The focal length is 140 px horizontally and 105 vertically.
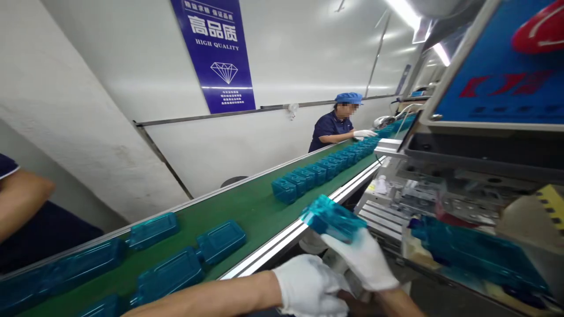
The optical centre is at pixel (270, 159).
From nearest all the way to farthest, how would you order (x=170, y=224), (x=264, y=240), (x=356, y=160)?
1. (x=264, y=240)
2. (x=170, y=224)
3. (x=356, y=160)

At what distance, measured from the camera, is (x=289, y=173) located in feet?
2.025

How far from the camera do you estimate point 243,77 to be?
1258mm

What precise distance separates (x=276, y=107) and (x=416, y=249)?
186.5 centimetres

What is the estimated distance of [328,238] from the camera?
276 mm

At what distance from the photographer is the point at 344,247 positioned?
9.98 inches

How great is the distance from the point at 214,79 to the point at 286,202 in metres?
1.370

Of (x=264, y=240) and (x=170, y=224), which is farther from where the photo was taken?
(x=170, y=224)

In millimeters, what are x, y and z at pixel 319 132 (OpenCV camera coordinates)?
(493, -354, 1378)

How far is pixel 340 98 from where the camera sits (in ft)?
3.986

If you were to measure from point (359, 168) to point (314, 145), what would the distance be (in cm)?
79.4

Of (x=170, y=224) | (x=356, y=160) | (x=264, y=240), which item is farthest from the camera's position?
(x=356, y=160)

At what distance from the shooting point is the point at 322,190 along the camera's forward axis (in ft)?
2.133

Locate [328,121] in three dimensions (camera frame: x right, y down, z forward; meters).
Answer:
(0.553, -0.479, 1.304)

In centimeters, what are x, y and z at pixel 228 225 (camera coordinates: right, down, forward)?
(-13.6, 28.8, 44.8)

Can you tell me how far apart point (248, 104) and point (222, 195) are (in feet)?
4.156

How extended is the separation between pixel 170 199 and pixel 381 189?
1557 mm

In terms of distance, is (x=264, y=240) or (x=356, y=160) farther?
(x=356, y=160)

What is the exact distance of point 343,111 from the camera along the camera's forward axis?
126.4 centimetres

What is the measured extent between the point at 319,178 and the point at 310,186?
2.64 inches

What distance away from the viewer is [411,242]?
0.304 metres

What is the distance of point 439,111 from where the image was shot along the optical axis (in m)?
0.153
